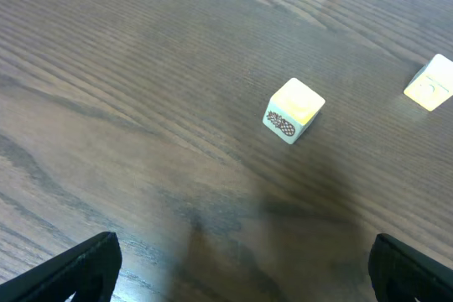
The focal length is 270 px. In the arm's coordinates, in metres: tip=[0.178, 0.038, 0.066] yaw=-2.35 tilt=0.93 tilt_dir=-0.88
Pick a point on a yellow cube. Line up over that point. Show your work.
Yellow cube: pixel (294, 111)
Spot straight below the gripper: (222, 264)
Gap right in the picture ~ 0.041 m
Gap up in the picture ~ 0.094 m
Picture right, in the arm's axes = (cos(yaw), sin(yaw)) = (cos(-2.35), sin(-2.35)) = (-0.703, -0.711)
Picture up, in the arm's axes = (-sin(yaw), cos(yaw)) = (0.711, -0.703)
Move = gap right * picture right + gap up * picture up = 0.041 * (-0.703, -0.711) + 0.094 * (0.711, -0.703) = (0.038, -0.095) m
Goal = tip + move = (0.178, 0.038) + (0.038, -0.095) = (0.216, -0.057) m
Length of the move = sqrt(0.038**2 + (-0.095)**2) = 0.102 m
Lined up before moving (within 0.02 m)? 0.102 >= 0.02, so no
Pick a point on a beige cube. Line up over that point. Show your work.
Beige cube: pixel (435, 81)
Spot straight below the gripper: (222, 264)
Gap right in the picture ~ 0.165 m
Gap up in the picture ~ 0.139 m
Picture right, in the arm's axes = (cos(yaw), sin(yaw)) = (cos(-2.35), sin(-2.35)) = (-0.703, -0.711)
Picture up, in the arm's axes = (-sin(yaw), cos(yaw)) = (0.711, -0.703)
Move = gap right * picture right + gap up * picture up = 0.165 * (-0.703, -0.711) + 0.139 * (0.711, -0.703) = (-0.017, -0.215) m
Goal = tip + move = (0.178, 0.038) + (-0.017, -0.215) = (0.161, -0.177) m
Length of the move = sqrt((-0.017)**2 + (-0.215)**2) = 0.216 m
Lined up before moving (within 0.02 m)? 0.216 >= 0.02, so no
